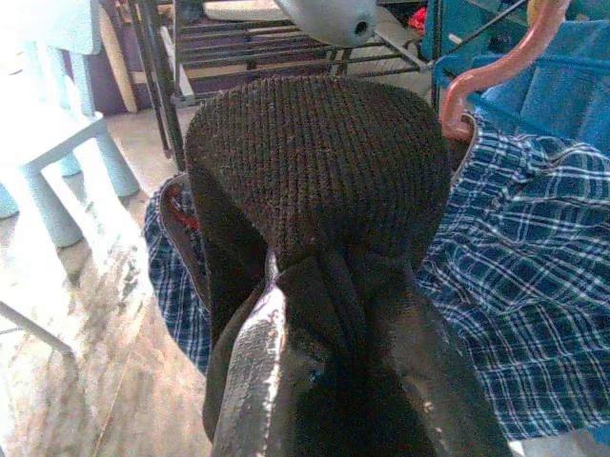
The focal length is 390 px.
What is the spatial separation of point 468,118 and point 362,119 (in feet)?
0.448

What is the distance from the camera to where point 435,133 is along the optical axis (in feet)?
0.238

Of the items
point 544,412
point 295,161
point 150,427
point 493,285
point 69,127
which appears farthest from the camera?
point 69,127

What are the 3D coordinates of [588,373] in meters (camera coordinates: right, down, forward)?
(0.210, 0.109, 0.287)

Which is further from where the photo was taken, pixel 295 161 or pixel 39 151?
pixel 39 151

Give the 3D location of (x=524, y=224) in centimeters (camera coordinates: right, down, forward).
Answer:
(11.5, -0.2, 20.3)

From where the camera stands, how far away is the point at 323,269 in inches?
2.50

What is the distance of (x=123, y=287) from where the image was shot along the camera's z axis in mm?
928

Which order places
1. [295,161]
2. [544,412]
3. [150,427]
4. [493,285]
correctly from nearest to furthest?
[295,161]
[493,285]
[544,412]
[150,427]

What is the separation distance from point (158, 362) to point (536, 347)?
2.407ft

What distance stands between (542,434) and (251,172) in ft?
1.236

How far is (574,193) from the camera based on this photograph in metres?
0.184

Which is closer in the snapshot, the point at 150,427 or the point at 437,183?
the point at 437,183

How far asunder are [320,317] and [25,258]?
3.762ft

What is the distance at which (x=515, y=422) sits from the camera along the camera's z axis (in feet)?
1.102

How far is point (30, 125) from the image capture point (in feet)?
2.956

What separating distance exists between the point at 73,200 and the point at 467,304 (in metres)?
1.150

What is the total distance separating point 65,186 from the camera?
3.732ft

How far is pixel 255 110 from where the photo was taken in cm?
7.4

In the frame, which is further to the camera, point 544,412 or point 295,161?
point 544,412

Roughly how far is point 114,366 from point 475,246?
80.4 cm

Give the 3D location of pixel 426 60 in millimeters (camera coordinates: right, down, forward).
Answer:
(254, -357, 817)

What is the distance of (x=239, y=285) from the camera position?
0.381ft
